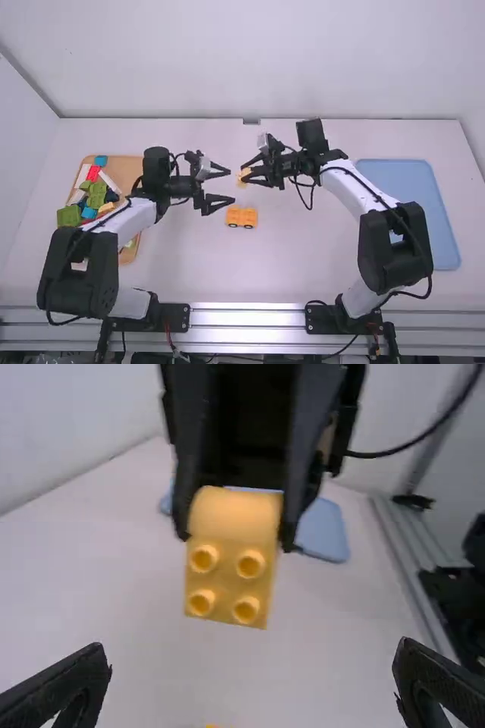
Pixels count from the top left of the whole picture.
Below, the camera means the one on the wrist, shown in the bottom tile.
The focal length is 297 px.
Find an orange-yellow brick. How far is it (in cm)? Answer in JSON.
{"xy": [231, 588], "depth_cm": 10.1}
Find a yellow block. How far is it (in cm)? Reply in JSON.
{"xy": [231, 523], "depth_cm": 9.9}
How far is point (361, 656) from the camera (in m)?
0.386
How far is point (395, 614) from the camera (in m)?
0.472
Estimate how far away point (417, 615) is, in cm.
47.7
